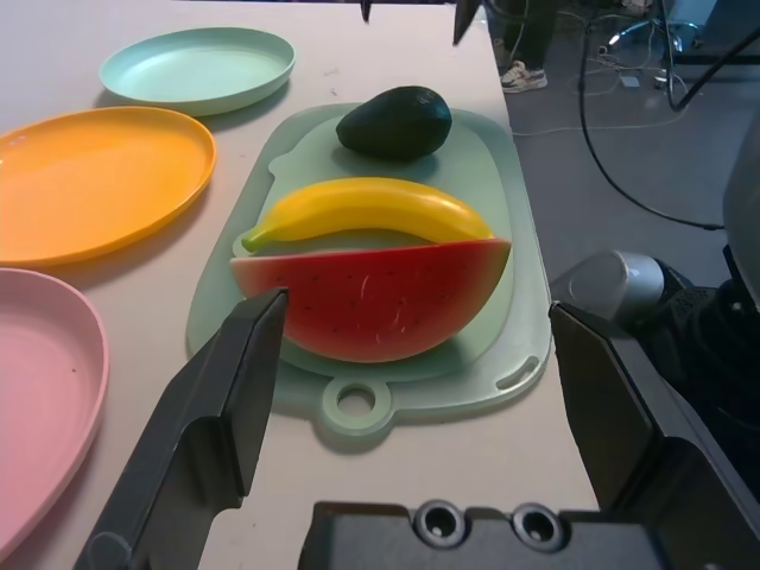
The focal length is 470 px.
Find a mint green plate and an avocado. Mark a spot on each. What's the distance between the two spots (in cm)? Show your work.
Mint green plate: at (198, 71), depth ≈ 52.0 cm
Avocado: at (405, 124), depth ≈ 36.4 cm
Difference in the image plane ≈ 25.0 cm
Depth difference = 52.0 - 36.4 = 15.6 cm
Total distance = √(difference in the image plane² + depth difference²) = √(25.0² + 15.6²) = 29.5 cm
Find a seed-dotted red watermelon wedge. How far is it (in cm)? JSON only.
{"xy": [373, 305], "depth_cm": 21.8}
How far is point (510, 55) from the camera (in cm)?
241.3
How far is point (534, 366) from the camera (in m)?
0.25
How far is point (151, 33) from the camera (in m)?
0.62
